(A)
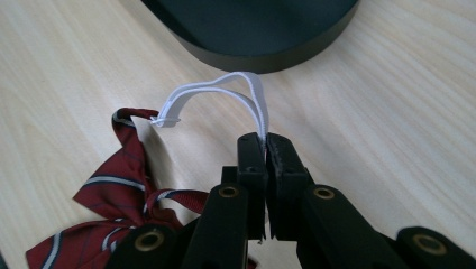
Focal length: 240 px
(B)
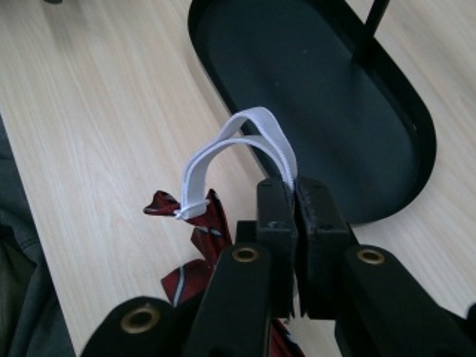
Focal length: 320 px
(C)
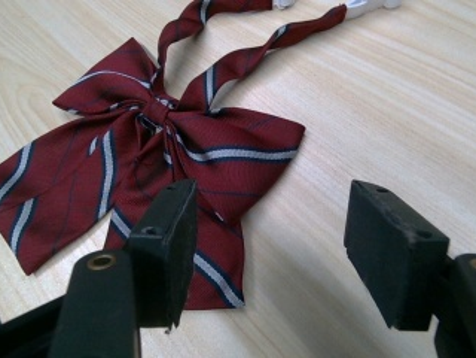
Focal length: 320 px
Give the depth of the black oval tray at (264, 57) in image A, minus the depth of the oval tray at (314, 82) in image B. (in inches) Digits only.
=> -7.0
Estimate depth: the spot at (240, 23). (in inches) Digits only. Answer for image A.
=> 7.1
